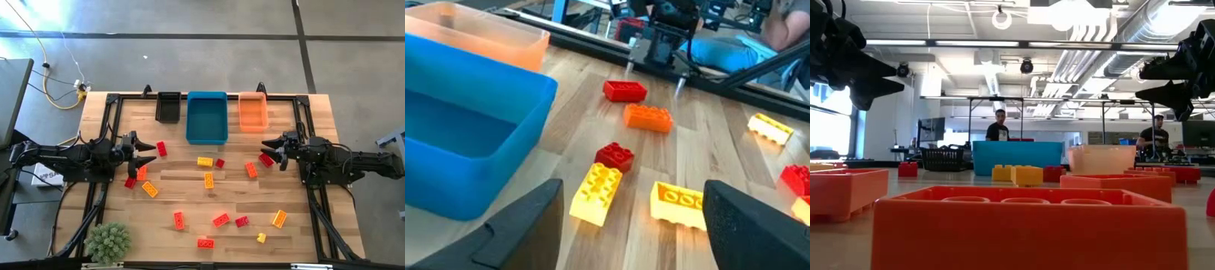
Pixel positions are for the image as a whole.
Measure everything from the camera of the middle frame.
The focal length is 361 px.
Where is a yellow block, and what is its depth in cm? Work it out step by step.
Position in the image: (677, 204)
Opposite edges: (675, 223), (684, 188)
Size in pixels = sqrt((684 - 675)**2 + (223 - 188)**2) = 36 px
True size ~ 3.6 cm
Depth = focal length * true size / size in pixels = 361 * 3.6 / 36 = 36.1 cm
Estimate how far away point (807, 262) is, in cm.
6.1
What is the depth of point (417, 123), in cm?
37.9
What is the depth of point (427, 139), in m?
0.360
